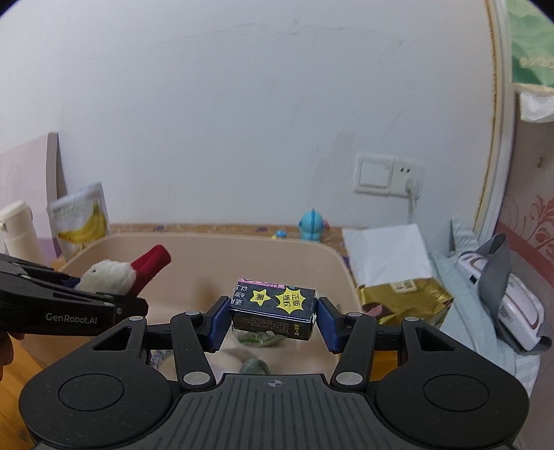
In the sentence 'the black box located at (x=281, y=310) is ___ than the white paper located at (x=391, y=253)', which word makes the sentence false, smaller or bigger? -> Bigger
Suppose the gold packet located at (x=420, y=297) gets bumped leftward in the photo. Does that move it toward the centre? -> Yes
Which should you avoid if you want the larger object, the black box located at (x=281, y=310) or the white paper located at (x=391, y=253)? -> The black box
